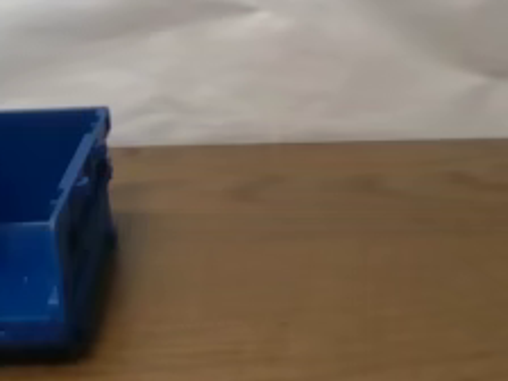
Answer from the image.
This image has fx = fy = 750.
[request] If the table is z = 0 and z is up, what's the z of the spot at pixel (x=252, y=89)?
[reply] 5.0 centimetres
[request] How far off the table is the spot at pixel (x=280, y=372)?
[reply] 0.0 centimetres
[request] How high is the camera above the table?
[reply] 24.6 centimetres
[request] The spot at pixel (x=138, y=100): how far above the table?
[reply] 4.3 centimetres
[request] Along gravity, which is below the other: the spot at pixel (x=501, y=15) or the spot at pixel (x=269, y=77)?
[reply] the spot at pixel (x=269, y=77)
